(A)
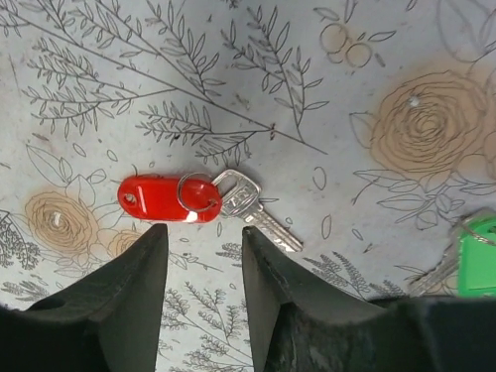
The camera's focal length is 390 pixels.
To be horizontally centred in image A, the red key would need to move right.
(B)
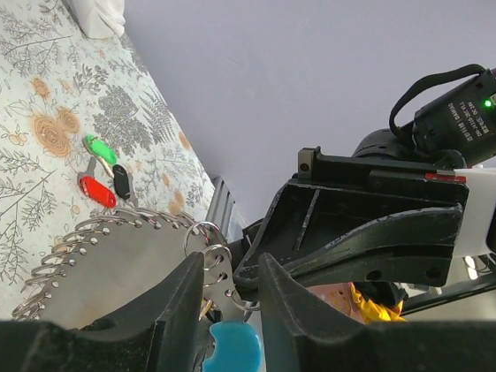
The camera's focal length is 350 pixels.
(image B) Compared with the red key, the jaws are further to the right in the image.
